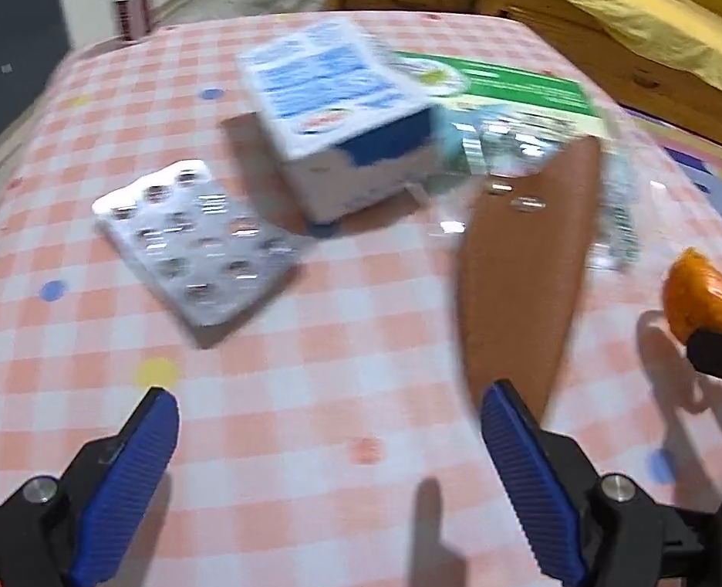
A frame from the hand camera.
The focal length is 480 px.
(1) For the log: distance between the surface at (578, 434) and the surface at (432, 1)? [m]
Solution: Around 1.414 m.
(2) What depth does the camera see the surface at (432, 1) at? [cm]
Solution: Around 122.1 cm.
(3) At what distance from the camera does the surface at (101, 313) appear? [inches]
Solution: Around 6.6 in.
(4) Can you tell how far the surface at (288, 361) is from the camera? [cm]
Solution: Around 16.3 cm.
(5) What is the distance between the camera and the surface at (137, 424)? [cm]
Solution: Around 9.4 cm.
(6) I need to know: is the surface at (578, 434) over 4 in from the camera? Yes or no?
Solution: Yes.
